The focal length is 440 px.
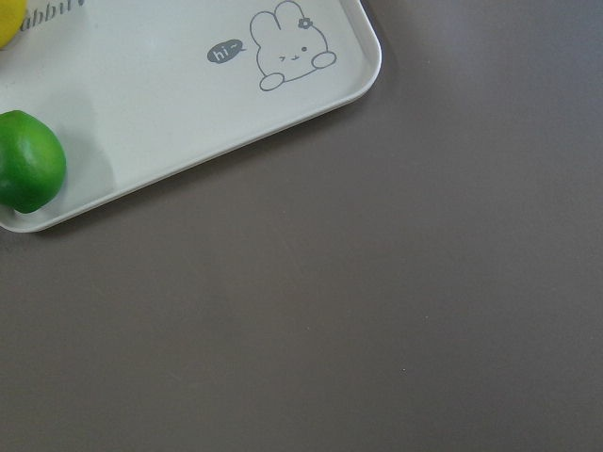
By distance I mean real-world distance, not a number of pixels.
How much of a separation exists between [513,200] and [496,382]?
12.0 cm

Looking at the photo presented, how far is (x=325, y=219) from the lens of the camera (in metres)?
0.305

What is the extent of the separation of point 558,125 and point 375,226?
0.142 metres

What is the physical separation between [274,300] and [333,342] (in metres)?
0.048

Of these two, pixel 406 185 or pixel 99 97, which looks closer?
pixel 406 185

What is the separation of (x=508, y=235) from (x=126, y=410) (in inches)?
11.12

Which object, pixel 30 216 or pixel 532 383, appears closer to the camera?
pixel 532 383

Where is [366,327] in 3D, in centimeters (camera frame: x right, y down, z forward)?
(4.3, 6.6, 29.1)

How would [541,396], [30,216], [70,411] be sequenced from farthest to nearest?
1. [30,216]
2. [70,411]
3. [541,396]

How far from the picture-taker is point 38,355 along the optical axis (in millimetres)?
310

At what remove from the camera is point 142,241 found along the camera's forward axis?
315 mm

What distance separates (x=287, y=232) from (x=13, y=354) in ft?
0.705

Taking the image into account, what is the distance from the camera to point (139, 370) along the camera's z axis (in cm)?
30.1

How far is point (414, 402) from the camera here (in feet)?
0.923

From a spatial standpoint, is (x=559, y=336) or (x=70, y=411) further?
(x=70, y=411)

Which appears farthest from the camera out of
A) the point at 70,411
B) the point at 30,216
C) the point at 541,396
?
the point at 30,216

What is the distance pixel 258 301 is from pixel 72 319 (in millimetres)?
135

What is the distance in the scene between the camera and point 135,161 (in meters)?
0.322

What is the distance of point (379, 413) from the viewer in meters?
0.282

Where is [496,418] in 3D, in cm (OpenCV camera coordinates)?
(12.2, 12.0, 27.5)

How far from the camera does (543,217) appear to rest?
29.0 centimetres

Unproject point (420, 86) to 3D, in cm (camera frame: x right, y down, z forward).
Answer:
(8.4, -10.1, 31.2)

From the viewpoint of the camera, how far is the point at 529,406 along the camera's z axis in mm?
274
